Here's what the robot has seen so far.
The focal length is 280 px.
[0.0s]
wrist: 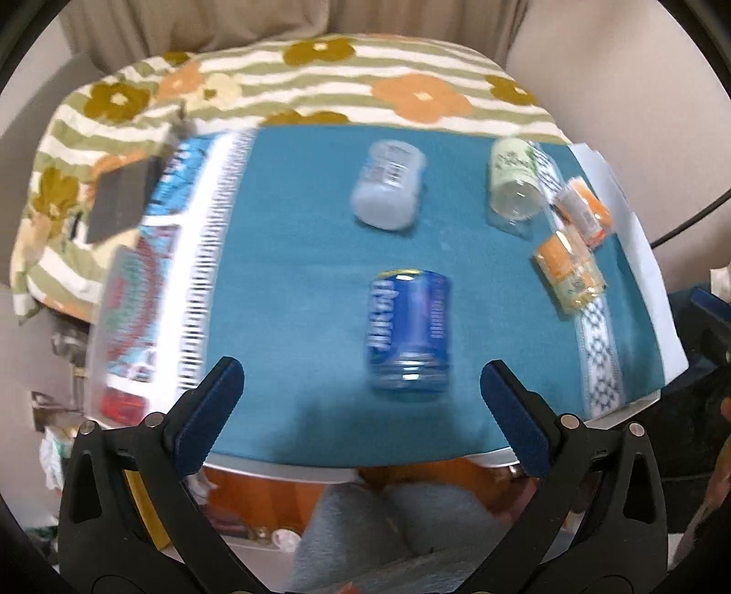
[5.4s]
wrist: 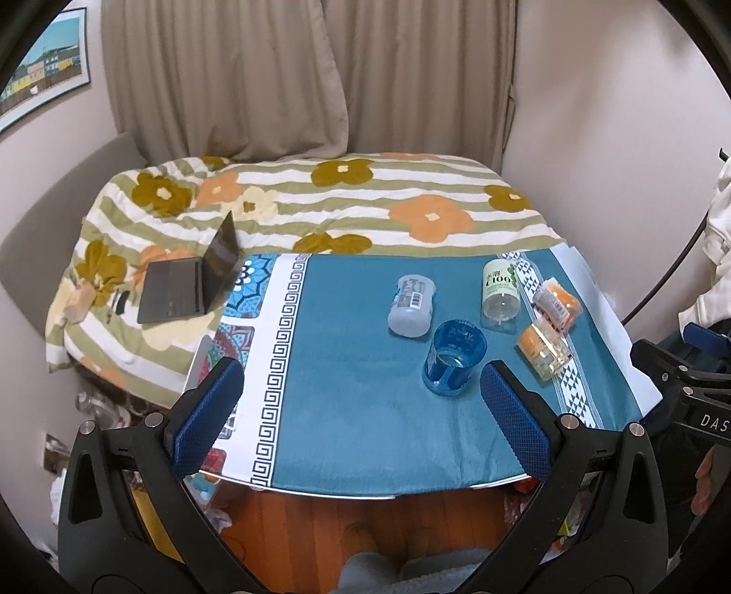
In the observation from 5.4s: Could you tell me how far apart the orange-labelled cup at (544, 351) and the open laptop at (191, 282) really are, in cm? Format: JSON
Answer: {"answer_cm": 89.0}
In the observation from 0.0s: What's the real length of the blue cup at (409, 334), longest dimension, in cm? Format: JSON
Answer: {"answer_cm": 8.8}
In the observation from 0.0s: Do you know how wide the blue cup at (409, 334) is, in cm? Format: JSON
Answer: {"answer_cm": 5.9}
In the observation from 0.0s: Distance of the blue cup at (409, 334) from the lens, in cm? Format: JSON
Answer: {"answer_cm": 18.6}
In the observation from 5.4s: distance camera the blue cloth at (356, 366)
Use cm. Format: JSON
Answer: {"answer_cm": 37.6}
